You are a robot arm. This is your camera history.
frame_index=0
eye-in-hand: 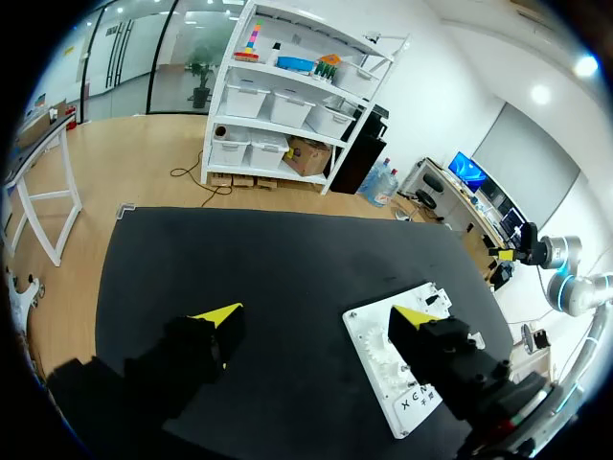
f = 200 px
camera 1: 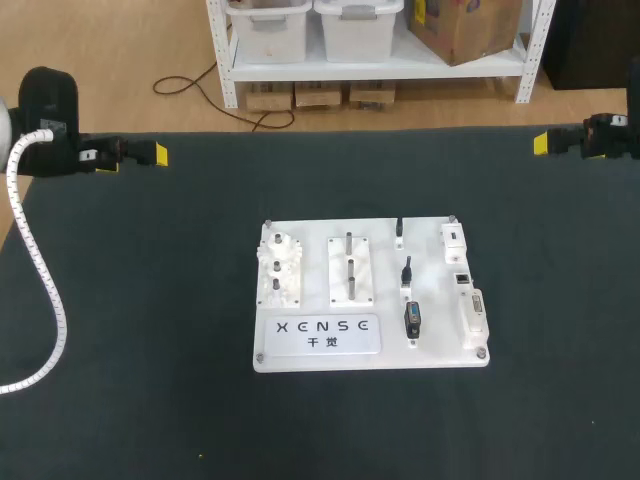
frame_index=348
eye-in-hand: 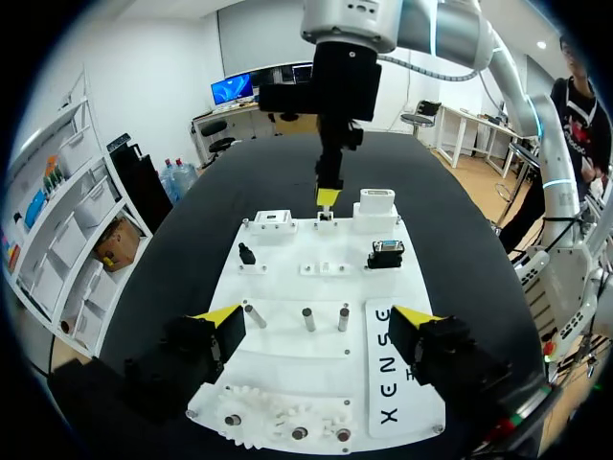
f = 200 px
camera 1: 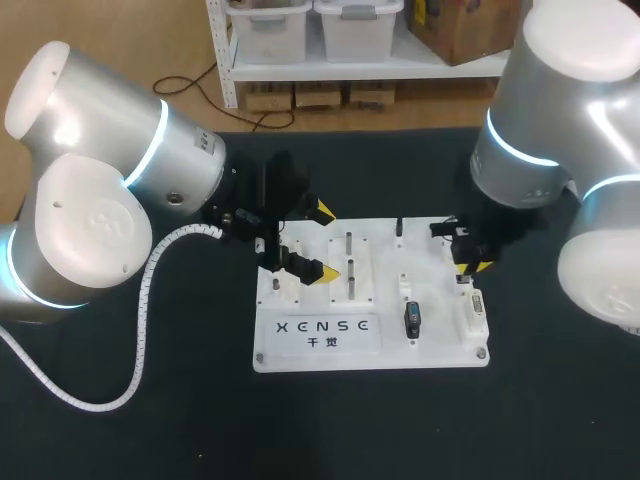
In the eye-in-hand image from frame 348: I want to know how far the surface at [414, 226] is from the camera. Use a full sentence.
From where the picture was taken, the surface at [414, 226] is about 0.286 metres away.

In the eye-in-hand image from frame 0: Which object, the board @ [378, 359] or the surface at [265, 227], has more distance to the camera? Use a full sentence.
As for the board @ [378, 359] and the surface at [265, 227], the farther away is the surface at [265, 227].

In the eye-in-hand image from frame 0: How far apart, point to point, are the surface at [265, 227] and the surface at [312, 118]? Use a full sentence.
distance from the surface at [265, 227] to the surface at [312, 118] is roughly 1.409 metres

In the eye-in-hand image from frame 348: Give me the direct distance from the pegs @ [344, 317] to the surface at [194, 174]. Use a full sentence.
distance from the pegs @ [344, 317] to the surface at [194, 174] is roughly 2.076 metres

